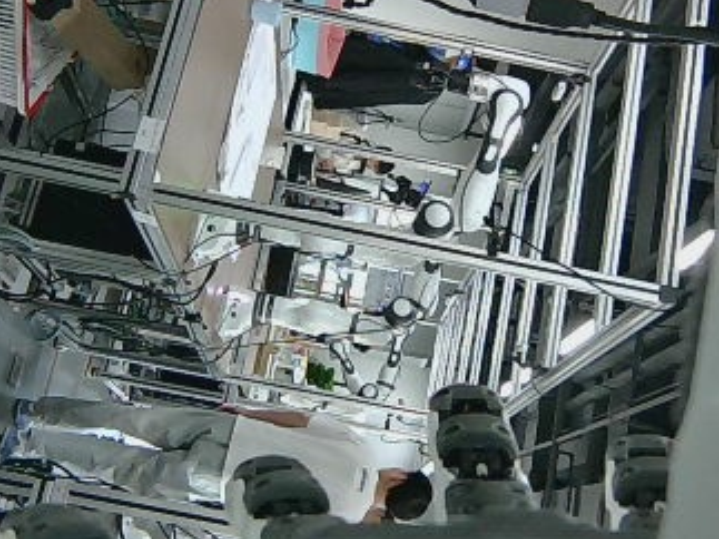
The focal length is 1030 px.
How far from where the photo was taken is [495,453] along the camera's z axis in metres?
0.24

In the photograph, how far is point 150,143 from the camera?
7.163 ft

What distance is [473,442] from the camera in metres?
0.24

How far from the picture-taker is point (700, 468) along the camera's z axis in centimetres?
10.3

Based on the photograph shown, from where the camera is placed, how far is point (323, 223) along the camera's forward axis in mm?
2236
